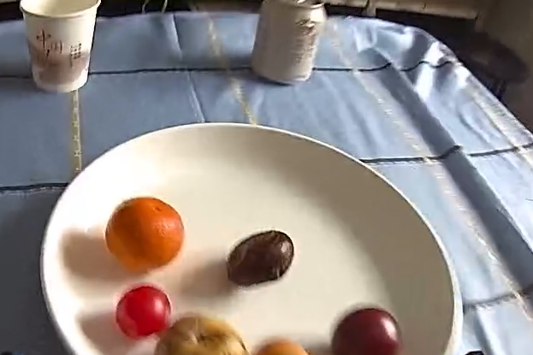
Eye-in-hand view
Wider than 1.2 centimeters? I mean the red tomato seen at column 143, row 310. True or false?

true

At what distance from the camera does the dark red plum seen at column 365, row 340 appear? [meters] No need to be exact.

0.27

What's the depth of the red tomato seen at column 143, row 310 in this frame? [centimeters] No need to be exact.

27

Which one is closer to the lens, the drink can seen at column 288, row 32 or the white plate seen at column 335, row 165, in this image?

white plate

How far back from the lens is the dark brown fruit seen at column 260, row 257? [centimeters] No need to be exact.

31

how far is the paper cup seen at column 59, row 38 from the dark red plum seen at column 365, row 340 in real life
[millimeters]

343

